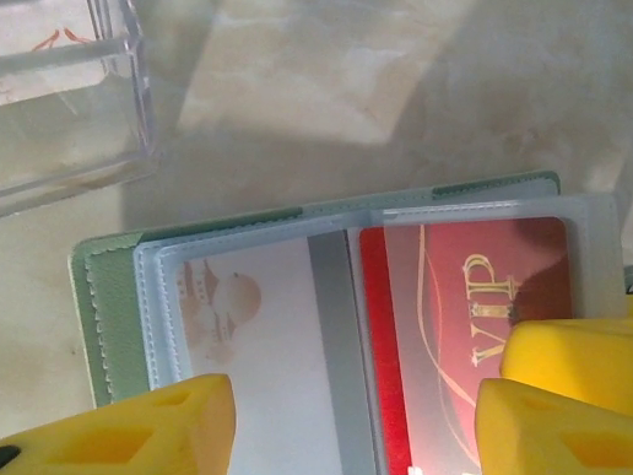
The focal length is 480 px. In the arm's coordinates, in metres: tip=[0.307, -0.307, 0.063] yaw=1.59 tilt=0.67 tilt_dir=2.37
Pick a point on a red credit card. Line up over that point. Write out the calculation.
Red credit card: at (458, 333)
Going straight down, the gripper lands at: (286, 356)
Offset right in the image ~ 0.033 m
Offset up in the image ~ 0.008 m
Image right, in the arm's axes = (cos(yaw), sin(yaw)) = (cos(1.59), sin(1.59)) = (-0.019, 1.000)
Image up, in the arm's axes = (-sin(yaw), cos(yaw)) = (-1.000, -0.019)
Move = offset right * image right + offset up * image up = 0.033 * (-0.019, 1.000) + 0.008 * (-1.000, -0.019) = (-0.009, 0.033) m
Target = tip + move = (0.307, -0.307) + (-0.009, 0.033) = (0.298, -0.274) m
Distance to move = sqrt((-0.009)**2 + 0.033**2) = 0.034 m
Lined up before moving (within 0.02 m)? 0.034 >= 0.02, so no
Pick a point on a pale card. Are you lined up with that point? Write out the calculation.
Pale card: at (243, 333)
Going straight down, the gripper lands at: (286, 356)
Offset right in the image ~ -0.012 m
Offset up in the image ~ 0.007 m
Image right, in the arm's axes = (cos(yaw), sin(yaw)) = (cos(1.59), sin(1.59)) = (-0.019, 1.000)
Image up, in the arm's axes = (-sin(yaw), cos(yaw)) = (-1.000, -0.019)
Move = offset right * image right + offset up * image up = -0.012 * (-0.019, 1.000) + 0.007 * (-1.000, -0.019) = (-0.007, -0.012) m
Target = tip + move = (0.307, -0.307) + (-0.007, -0.012) = (0.300, -0.319) m
Distance to move = sqrt((-0.007)**2 + (-0.012)**2) = 0.014 m
Lined up (within 0.02 m)? 0.014 < 0.02, so yes
